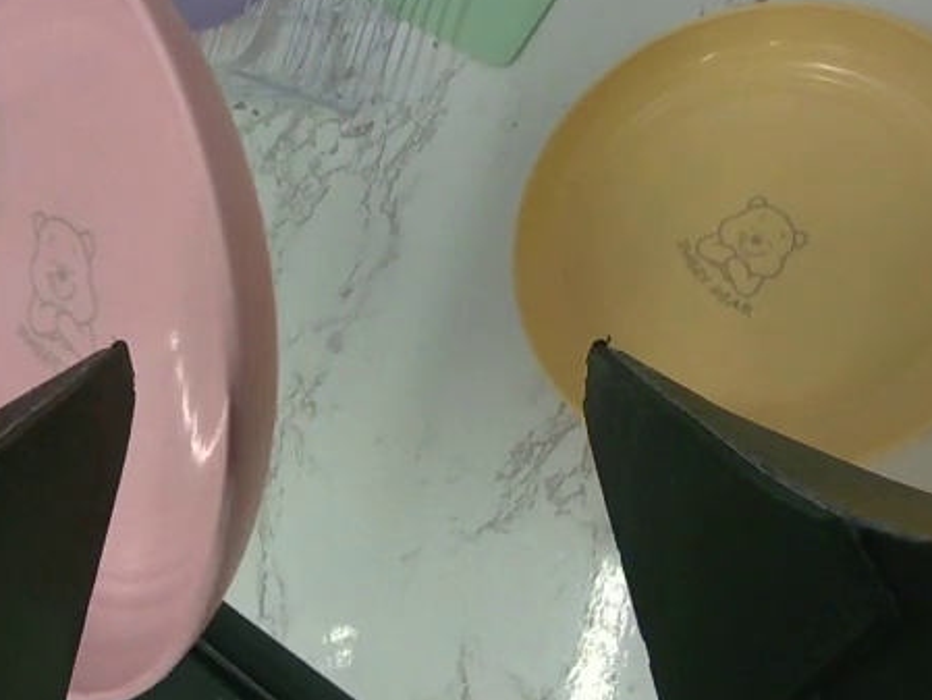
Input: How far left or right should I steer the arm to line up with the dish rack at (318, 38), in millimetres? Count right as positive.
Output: -29
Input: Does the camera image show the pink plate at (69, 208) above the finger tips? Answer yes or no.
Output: Yes
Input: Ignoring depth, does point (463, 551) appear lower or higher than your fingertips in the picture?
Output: Lower
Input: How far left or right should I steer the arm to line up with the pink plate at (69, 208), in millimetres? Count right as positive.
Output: -76
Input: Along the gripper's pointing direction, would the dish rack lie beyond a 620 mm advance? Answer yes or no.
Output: No
